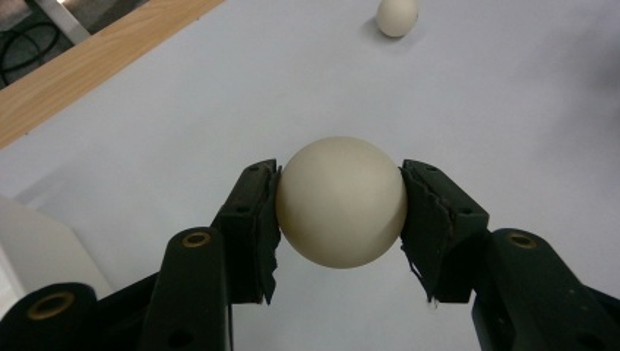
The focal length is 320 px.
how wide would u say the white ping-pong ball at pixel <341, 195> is roughly 33 mm
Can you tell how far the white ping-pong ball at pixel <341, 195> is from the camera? roughly 74 mm
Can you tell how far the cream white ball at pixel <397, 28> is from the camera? roughly 307 mm
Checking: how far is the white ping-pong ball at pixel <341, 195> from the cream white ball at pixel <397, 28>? roughly 286 mm
